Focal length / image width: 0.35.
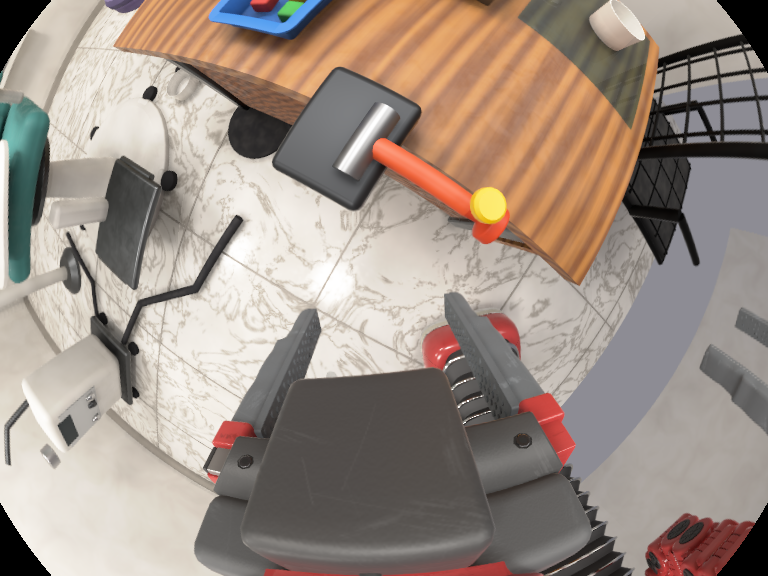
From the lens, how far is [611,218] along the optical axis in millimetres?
374

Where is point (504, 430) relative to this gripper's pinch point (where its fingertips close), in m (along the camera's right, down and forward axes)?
(0.031, 0.019, -0.115)

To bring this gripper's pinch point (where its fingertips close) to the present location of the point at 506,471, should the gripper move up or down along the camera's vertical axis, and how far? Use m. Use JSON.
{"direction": "down", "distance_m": 0.023}

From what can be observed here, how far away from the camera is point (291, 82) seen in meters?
0.303

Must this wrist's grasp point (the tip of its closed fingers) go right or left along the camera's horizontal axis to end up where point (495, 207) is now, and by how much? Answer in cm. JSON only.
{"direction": "right", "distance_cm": 10.7}

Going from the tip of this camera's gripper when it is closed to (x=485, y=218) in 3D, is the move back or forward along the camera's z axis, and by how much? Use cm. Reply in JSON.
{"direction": "forward", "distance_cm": 6.2}

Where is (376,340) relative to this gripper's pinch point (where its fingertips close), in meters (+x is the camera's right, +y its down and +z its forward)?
(-0.034, 0.237, 1.094)

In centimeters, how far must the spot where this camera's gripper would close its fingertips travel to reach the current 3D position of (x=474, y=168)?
30.0

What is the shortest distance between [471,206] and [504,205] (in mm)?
33

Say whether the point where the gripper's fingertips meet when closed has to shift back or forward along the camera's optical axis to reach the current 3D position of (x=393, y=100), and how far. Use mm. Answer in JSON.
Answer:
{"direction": "forward", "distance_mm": 90}

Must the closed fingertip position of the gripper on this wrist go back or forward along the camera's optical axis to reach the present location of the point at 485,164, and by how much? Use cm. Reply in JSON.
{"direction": "forward", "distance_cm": 18.2}

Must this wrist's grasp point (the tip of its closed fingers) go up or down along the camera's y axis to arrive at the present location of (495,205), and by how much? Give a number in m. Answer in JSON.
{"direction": "up", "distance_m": 0.093}

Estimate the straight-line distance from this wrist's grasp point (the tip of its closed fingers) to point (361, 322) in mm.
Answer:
1083

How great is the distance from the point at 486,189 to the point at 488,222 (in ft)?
0.104

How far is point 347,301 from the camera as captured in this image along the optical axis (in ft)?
3.952

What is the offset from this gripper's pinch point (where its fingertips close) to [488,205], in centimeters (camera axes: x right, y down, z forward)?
(9.9, -9.3, 5.8)

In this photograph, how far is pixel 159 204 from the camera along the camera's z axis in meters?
1.005

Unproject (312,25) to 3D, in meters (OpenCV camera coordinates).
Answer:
(-0.117, -0.431, 0.270)

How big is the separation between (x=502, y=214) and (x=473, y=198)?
1.26 inches

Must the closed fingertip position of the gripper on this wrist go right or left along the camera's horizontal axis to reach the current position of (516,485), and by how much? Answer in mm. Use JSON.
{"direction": "right", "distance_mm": 29}
